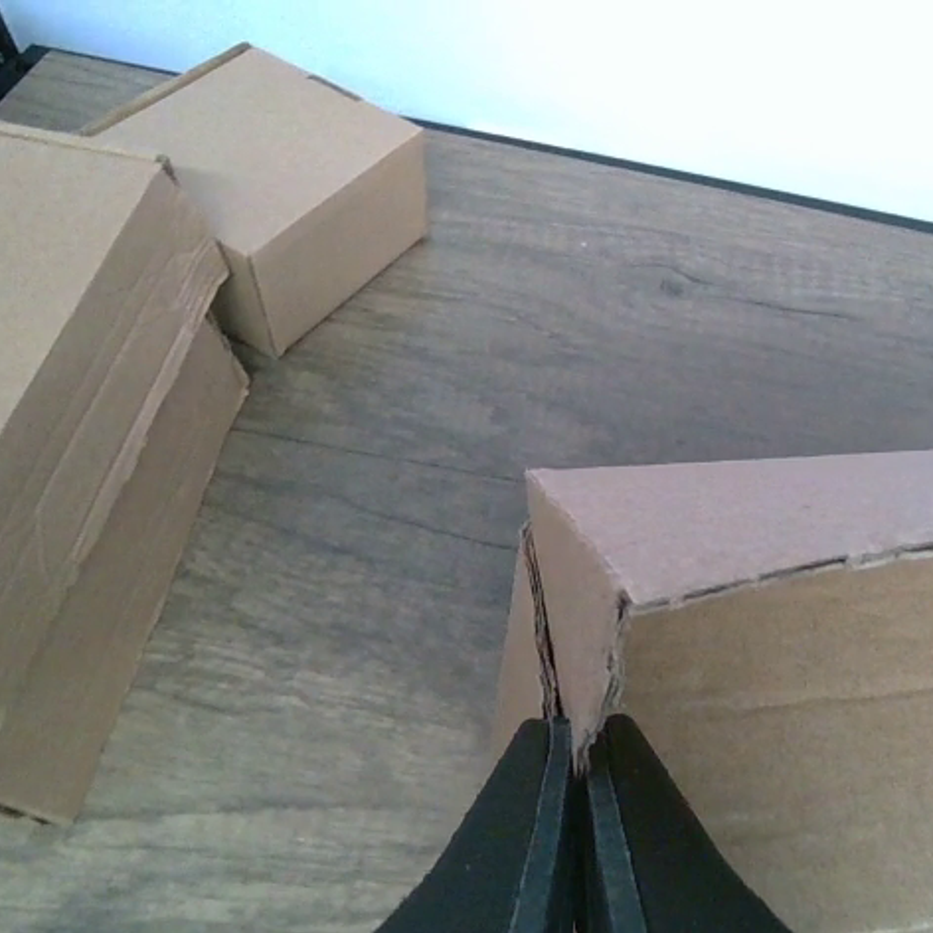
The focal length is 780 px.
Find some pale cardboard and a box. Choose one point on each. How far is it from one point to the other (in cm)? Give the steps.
Pale cardboard: at (80, 271), depth ≈ 23.2 cm
Box: at (303, 176), depth ≈ 32.7 cm
Gap across the image ≈ 7.4 cm
Depth gap = 32.7 - 23.2 = 9.5 cm
Total distance = √(gap across the image² + depth gap²) = √(7.4² + 9.5²) = 12.0 cm
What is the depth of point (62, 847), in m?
0.241
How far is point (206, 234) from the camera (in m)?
0.292
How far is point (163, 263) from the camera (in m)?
0.267
